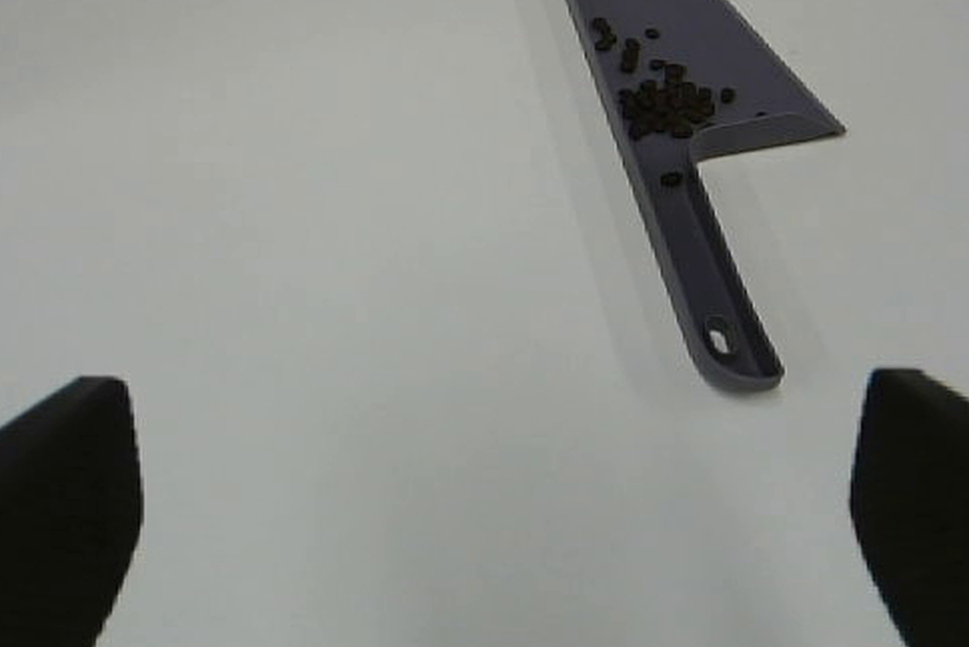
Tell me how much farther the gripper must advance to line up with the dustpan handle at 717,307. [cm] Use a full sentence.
The forward distance from the fingertips along the gripper's axis to the dustpan handle at 717,307 is 29 cm.
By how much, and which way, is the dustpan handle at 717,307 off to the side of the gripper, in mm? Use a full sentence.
Relative to the jaws, the side-to-side position of the dustpan handle at 717,307 is 104 mm to the right.
